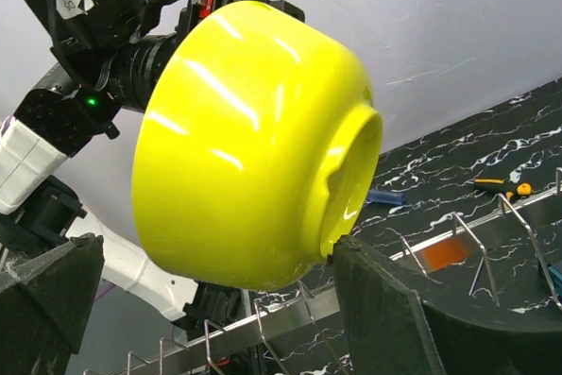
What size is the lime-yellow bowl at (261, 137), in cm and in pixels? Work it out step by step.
Real size ≈ 9.0 cm
Opposite edges: (213, 281), (300, 21)
Apparent size = sqrt((300 - 213)^2 + (281 - 21)^2) = 274 px
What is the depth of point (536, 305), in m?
0.517
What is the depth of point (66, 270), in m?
0.118
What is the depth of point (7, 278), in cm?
9.8
